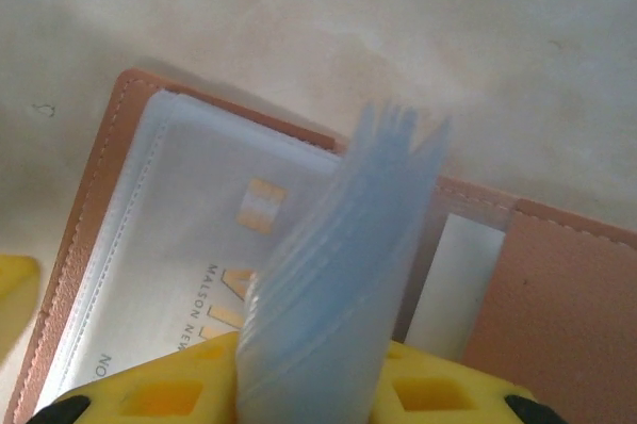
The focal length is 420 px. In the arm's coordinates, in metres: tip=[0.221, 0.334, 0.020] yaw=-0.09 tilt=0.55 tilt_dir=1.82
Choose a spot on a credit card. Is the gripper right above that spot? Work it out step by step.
Credit card: at (200, 244)
Going straight down, the gripper lands at: (299, 353)
Offset right in the image: about -0.023 m
Offset up in the image: about 0.024 m
Image right, in the arm's axes = (cos(yaw), sin(yaw)) = (cos(-0.09), sin(-0.09)) = (0.996, -0.090)
Image up, in the arm's axes = (-sin(yaw), cos(yaw)) = (0.090, 0.996)
Move = offset right * image right + offset up * image up = -0.023 * (0.996, -0.090) + 0.024 * (0.090, 0.996) = (-0.021, 0.026) m
Goal = tip + move = (0.221, 0.334) + (-0.021, 0.026) = (0.200, 0.360) m
Length of the move = sqrt((-0.021)^2 + 0.026^2) = 0.033 m
Lined up (within 0.02 m)? 0.033 >= 0.02, so no
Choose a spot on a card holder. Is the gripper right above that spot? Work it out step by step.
Card holder: at (562, 297)
Going straight down, the gripper lands at: (299, 353)
Offset right in the image: about 0.056 m
Offset up in the image: about 0.013 m
Image right, in the arm's axes = (cos(yaw), sin(yaw)) = (cos(-0.09), sin(-0.09)) = (0.996, -0.090)
Image up, in the arm's axes = (-sin(yaw), cos(yaw)) = (0.090, 0.996)
Move = offset right * image right + offset up * image up = 0.056 * (0.996, -0.090) + 0.013 * (0.090, 0.996) = (0.057, 0.008) m
Goal = tip + move = (0.221, 0.334) + (0.057, 0.008) = (0.278, 0.342) m
Length of the move = sqrt(0.057^2 + 0.008^2) = 0.058 m
Lined up (within 0.02 m)? 0.058 >= 0.02, so no
